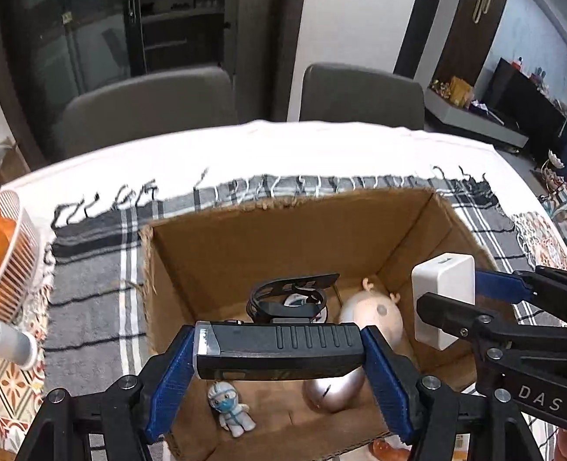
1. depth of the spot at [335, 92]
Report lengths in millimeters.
It's roughly 564 mm from the lens.
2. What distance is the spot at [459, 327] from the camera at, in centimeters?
Its depth is about 10.6 cm.
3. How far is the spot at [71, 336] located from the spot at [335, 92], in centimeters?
About 67.1 cm, straight-line.
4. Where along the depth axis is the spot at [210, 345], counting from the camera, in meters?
0.092 m from the camera.
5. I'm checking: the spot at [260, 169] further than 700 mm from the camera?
nope
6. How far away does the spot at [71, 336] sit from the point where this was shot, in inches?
That's 8.7 in.
